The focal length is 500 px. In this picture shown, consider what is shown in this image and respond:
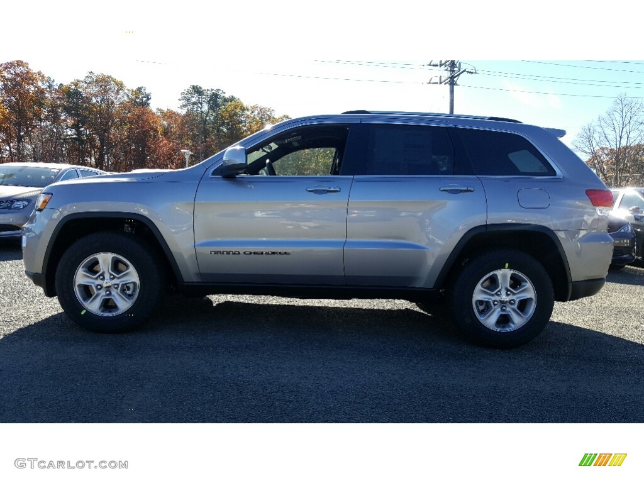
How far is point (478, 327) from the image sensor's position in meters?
4.29

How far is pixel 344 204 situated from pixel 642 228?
25.9ft

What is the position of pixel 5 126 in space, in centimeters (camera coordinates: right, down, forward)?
(-2497, -907, 3984)

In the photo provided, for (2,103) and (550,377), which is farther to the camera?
(2,103)

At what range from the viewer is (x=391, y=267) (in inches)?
169

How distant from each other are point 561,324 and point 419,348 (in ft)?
6.50

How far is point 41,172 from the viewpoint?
1055 cm

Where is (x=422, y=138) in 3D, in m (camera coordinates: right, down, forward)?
(0.90, -0.93, 4.52)

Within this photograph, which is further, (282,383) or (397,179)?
(397,179)

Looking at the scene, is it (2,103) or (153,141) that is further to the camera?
(153,141)

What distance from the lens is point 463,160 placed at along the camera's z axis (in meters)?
4.43

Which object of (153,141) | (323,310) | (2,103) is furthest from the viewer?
(153,141)

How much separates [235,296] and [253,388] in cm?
278

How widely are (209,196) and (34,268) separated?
1.67 meters

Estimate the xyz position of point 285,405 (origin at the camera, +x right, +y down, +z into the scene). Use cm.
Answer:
(-23, 101, 309)

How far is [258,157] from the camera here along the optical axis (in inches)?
181

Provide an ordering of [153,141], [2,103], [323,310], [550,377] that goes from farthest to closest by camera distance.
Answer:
[153,141], [2,103], [323,310], [550,377]

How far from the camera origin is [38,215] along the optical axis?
451 cm

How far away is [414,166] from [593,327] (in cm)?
267

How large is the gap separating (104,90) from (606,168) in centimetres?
4725

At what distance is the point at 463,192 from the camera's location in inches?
169

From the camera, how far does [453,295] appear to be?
14.2 ft

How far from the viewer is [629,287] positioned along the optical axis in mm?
7715
